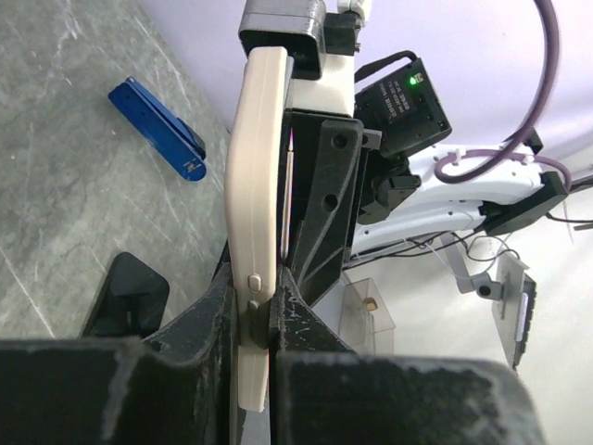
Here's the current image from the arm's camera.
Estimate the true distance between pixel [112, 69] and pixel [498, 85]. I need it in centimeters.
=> Approx. 60.5 cm.
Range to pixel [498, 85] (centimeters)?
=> Approx. 68.8 cm.
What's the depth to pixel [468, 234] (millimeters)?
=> Approx. 874 mm.
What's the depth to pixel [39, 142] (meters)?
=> Approx. 0.356 m.
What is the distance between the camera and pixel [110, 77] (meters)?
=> Approx. 0.480 m.
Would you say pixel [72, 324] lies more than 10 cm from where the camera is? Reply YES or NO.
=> YES.
